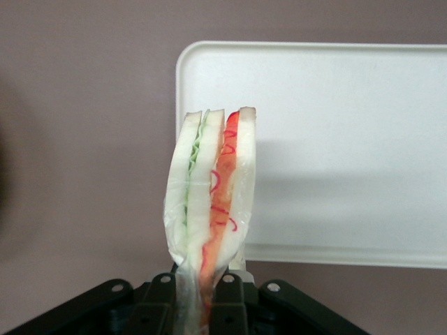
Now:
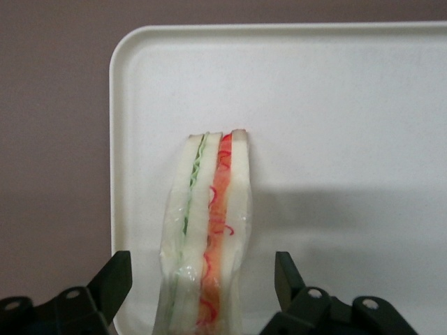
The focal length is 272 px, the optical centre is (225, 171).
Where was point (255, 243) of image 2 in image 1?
[270, 184]
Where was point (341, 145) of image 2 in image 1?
[325, 121]
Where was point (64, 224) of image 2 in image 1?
[140, 174]
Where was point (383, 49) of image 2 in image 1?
[353, 59]
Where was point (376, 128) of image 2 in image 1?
[347, 110]
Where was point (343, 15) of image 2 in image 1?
[330, 37]
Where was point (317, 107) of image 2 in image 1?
[311, 96]
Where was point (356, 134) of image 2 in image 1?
[335, 114]
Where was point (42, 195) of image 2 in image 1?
[124, 154]
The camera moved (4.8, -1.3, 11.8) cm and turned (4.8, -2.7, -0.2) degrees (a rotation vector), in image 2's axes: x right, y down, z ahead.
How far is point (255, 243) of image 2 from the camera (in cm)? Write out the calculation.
In image 1: (270, 184)
Lens distortion: small
Corrected for the turn = (270, 184) rotated by (-4.8, 2.7, 0.2) degrees = (284, 207)
Shift in y = 207 - 243 = -36 px
Pixels from centre = 207 - 171 = 36 px
Depth = (focal length * move down - pixels from centre * move ahead) / shift = (272 * (-1.3) - 36 * 11.8) / (-36) = (-353.6 - 424.8) / (-36) = -778.4 / (-36) = 21.6 cm
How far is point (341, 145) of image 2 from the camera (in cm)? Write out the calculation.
In image 1: (325, 121)
Lens distortion: small
Corrected for the turn = (325, 121) rotated by (-4.8, 2.7, 0.2) degrees = (339, 144)
Shift in x = 339 - 341 = -2 px, too small to triangulate
Depth by eye ≈ 20.8 cm
